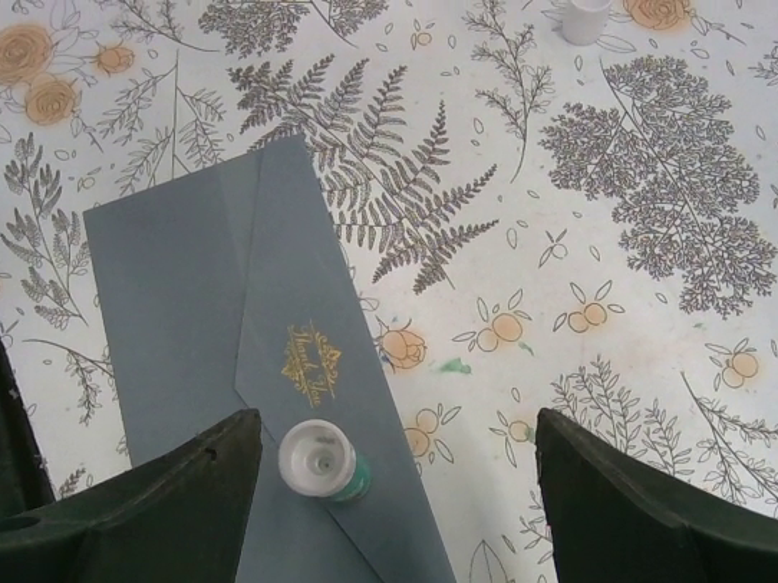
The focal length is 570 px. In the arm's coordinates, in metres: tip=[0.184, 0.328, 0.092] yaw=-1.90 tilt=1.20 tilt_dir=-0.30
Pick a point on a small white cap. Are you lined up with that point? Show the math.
Small white cap: at (317, 460)
Spot straight below the gripper: (415, 461)
Error right in the picture ≈ -0.021 m
Error up in the picture ≈ -0.009 m
Picture right, in the arm's axes = (cos(yaw), sin(yaw)) = (cos(-1.90), sin(-1.90)) = (-0.323, -0.946)
Picture up, in the arm's axes = (-sin(yaw), cos(yaw)) = (0.946, -0.323)
Move = error right × picture right + error up × picture up = -0.021 × (-0.323, -0.946) + (-0.009) × (0.946, -0.323) = (-0.002, 0.023) m
Target = tip + move = (0.184, 0.328) + (-0.002, 0.023) = (0.182, 0.351) m
Length of the move = √((-0.002)² + 0.023²) = 0.023 m
Lined up (within 0.02 m)? 0.023 ≥ 0.02, so no
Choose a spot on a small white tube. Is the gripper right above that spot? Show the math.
Small white tube: at (592, 22)
Spot straight below the gripper: (415, 461)
Error right in the picture ≈ 0.084 m
Error up in the picture ≈ 0.200 m
Picture right, in the arm's axes = (cos(yaw), sin(yaw)) = (cos(-1.90), sin(-1.90)) = (-0.323, -0.946)
Picture up, in the arm's axes = (-sin(yaw), cos(yaw)) = (0.946, -0.323)
Move = error right × picture right + error up × picture up = 0.084 × (-0.323, -0.946) + 0.200 × (0.946, -0.323) = (0.162, -0.144) m
Target = tip + move = (0.184, 0.328) + (0.162, -0.144) = (0.346, 0.184) m
Length of the move = √(0.162² + (-0.144)²) = 0.217 m
Lined up (within 0.02 m)? 0.217 ≥ 0.02, so no
